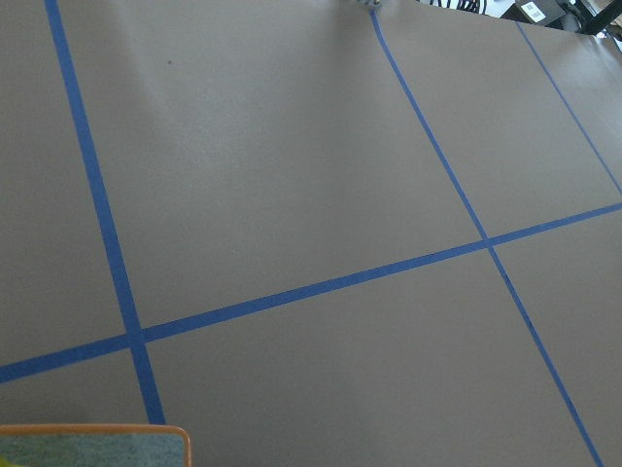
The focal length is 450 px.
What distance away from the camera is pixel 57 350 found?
28.7 centimetres

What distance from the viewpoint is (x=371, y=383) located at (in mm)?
381

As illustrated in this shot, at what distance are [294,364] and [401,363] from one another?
0.347 ft

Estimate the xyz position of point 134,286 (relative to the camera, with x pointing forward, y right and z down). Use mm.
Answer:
(326, -127, 37)

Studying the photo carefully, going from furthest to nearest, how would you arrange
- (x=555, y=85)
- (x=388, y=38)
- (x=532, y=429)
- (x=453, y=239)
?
(x=555, y=85) > (x=388, y=38) > (x=453, y=239) > (x=532, y=429)

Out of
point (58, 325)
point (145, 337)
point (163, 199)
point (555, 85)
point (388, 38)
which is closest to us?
point (58, 325)

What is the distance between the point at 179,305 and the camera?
33.5 centimetres

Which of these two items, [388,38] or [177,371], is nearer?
[177,371]

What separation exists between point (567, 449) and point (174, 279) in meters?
0.418

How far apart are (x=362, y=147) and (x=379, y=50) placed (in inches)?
7.14

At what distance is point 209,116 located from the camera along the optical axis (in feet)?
1.385

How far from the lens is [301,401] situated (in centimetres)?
34.6

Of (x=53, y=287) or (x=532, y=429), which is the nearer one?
(x=53, y=287)

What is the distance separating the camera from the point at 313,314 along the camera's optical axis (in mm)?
383

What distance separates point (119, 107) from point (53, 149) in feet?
0.222

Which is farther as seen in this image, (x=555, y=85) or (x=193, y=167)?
(x=555, y=85)

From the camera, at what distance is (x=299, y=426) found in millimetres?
338

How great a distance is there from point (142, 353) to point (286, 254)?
0.143 m

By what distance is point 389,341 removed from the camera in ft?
1.337

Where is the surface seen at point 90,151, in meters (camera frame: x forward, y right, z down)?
(0.354, -0.173, -0.066)

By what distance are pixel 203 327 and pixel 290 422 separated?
9.6cm

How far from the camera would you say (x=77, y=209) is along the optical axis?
330 millimetres

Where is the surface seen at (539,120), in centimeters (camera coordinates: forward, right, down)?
(72.8, 37.0, -18.6)
